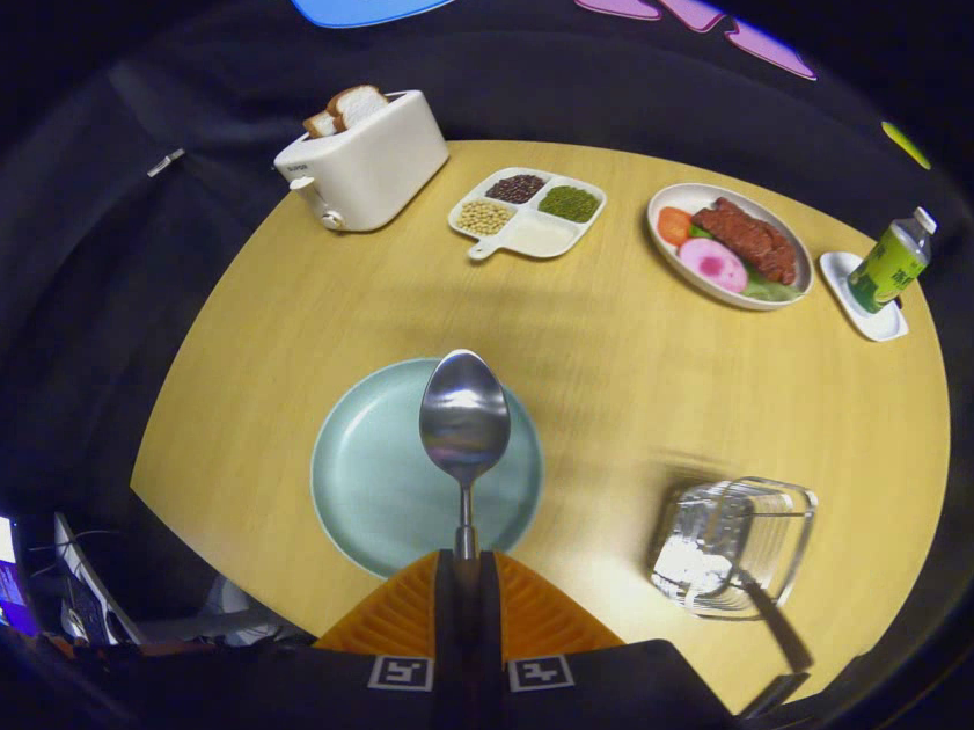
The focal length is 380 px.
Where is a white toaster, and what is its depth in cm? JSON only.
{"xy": [360, 162], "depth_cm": 33.3}
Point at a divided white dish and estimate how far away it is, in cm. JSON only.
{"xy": [529, 213], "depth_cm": 37.7}
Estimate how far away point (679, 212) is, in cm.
33.7
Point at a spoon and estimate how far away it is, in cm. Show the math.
Location: (463, 421)
Edge pixels: (427, 455), (502, 455)
Size in pixels = 502 - 427 = 75 px
True size ≈ 3.1 cm
Distance = focal length × true size / size in pixels = 380 × 3.1 / 75 = 15.7 cm
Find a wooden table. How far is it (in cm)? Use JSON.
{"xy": [600, 359], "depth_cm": 32.1}
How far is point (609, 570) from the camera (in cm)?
26.0
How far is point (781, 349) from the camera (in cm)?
27.5
